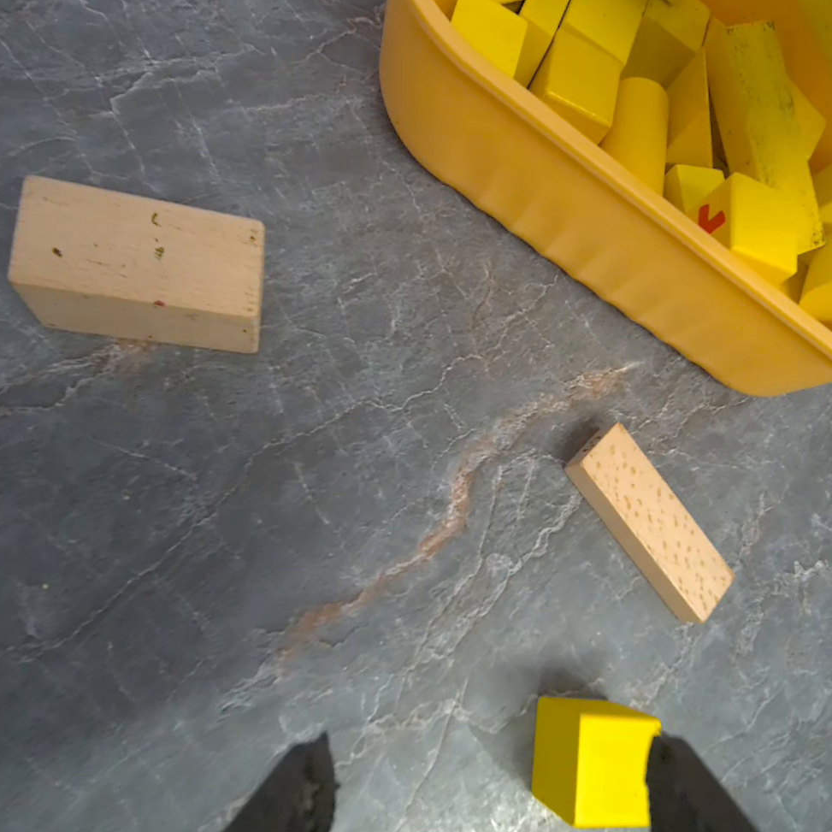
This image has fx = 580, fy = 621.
Q1. What advance is still needed to bring the fingertips level with the yellow cube located at <495, 31>?
A1. 173 millimetres

Q2. You're looking through the wrist camera. How would you move to aim straight at the yellow cube located at <495, 31>?
A2. right by 7 millimetres; up by 118 millimetres

Q3. Would you say the yellow block located at <592, 746> is less than 130 millimetres from the gripper's fingertips? (yes/no)
A3. yes

Q4. how far r the fingers from the chunkier tan block located at <615, 475>
A4. 137 millimetres

